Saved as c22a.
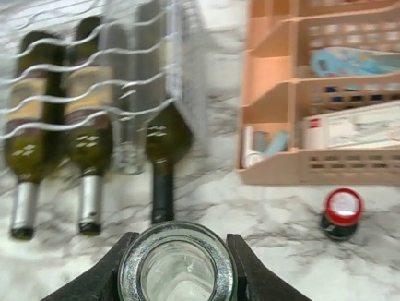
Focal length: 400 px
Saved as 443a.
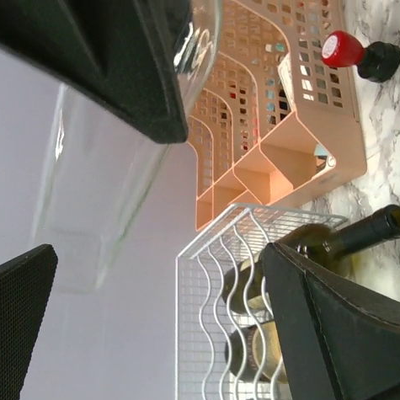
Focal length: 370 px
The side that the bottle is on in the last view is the right.
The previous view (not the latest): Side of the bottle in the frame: left.
